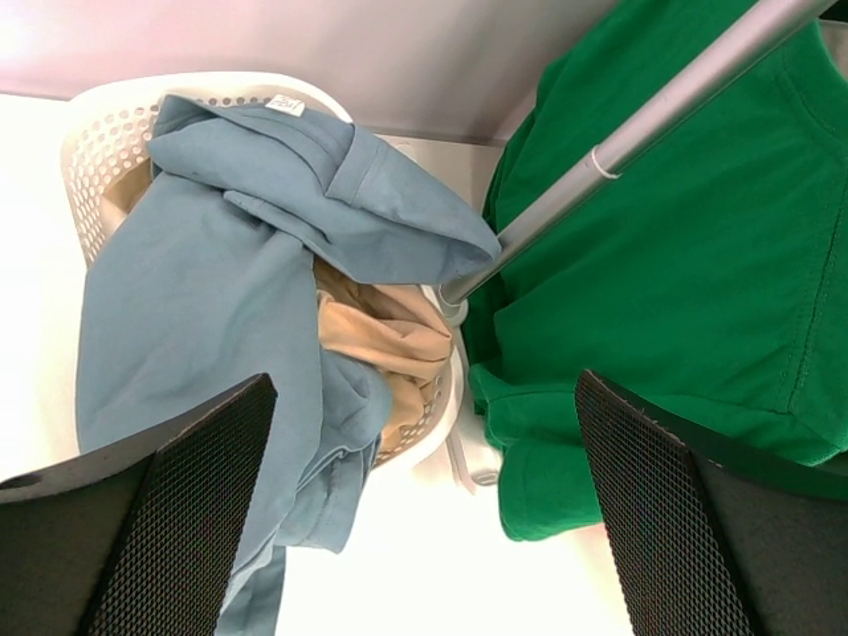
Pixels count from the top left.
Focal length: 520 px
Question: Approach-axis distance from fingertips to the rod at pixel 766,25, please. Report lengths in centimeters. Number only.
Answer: 15.9

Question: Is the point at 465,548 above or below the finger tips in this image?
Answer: below

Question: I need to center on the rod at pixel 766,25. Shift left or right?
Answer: right

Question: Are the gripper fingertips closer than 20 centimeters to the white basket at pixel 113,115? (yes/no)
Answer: no

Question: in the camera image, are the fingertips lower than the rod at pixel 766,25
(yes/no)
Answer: yes

